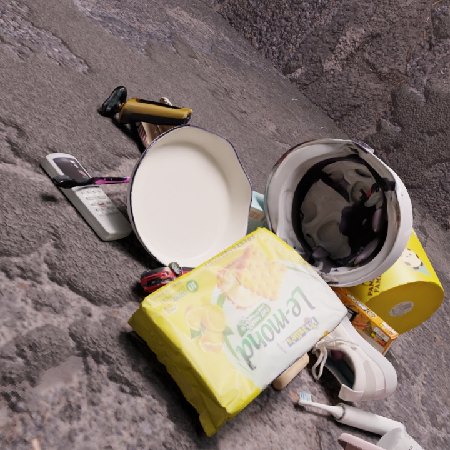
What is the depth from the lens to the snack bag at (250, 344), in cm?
67.4
